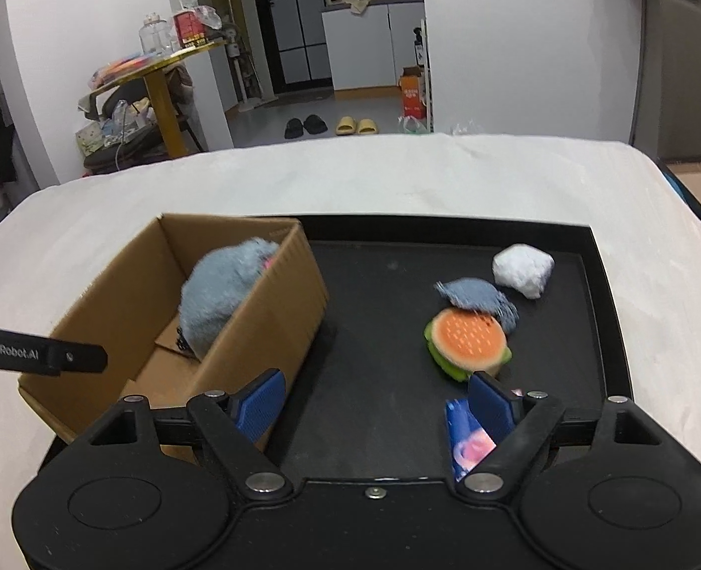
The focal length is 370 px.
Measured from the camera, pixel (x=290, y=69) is 268.0 cm away.
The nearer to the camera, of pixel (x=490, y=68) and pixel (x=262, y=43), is pixel (x=490, y=68).
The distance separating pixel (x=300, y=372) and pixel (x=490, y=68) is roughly 131.2 cm.
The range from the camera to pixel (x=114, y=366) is 23.4 cm.
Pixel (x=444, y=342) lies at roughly 21.9 cm from the camera.
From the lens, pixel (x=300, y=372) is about 25.2 cm away.
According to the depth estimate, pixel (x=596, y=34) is 87.7 cm from the camera.
